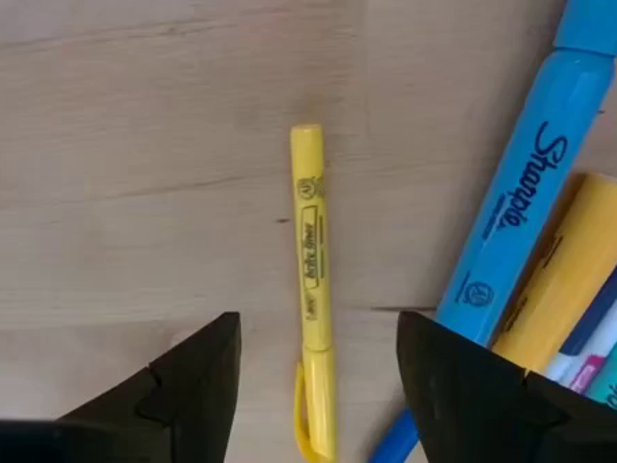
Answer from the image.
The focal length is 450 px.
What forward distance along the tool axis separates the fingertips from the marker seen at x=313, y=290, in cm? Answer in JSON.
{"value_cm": 3.5}

